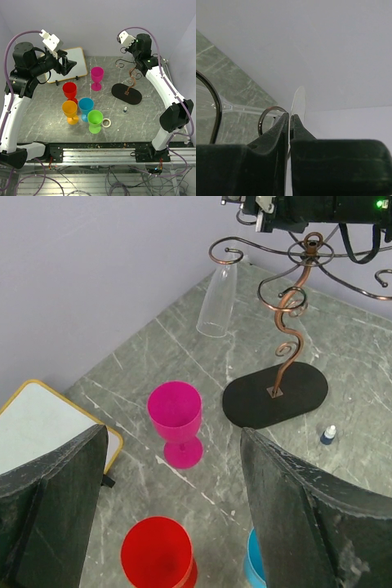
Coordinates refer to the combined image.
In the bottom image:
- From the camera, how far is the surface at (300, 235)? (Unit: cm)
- Approximately 82.8 centimeters.
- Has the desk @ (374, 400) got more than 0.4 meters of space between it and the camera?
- yes
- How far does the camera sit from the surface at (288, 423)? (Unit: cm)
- Somewhere near 63.6 centimeters.
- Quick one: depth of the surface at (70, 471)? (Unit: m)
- Its depth is about 0.102 meters.
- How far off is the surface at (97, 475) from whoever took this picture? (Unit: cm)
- About 13.1 centimeters.
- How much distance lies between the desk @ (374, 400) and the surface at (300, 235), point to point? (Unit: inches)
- Looks like 18.1 inches.
